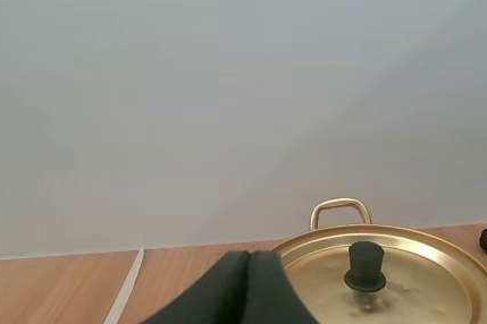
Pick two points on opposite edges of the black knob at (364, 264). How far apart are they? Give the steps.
Actual span ≈ 3.2 cm
Edges: (364, 241), (364, 291)
Apparent span = 291 − 241 = 50 px
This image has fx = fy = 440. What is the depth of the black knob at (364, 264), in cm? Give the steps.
Depth = focal length × actual span ÷ apparent span = 440 × 3.2 ÷ 50 = 28.2 cm
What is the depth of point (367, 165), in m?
0.50
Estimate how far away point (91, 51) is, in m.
0.43
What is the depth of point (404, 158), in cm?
49.6
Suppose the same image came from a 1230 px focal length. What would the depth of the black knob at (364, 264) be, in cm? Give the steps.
Depth = focal length × actual span ÷ apparent span = 1230 × 3.2 ÷ 50 = 78.7 cm
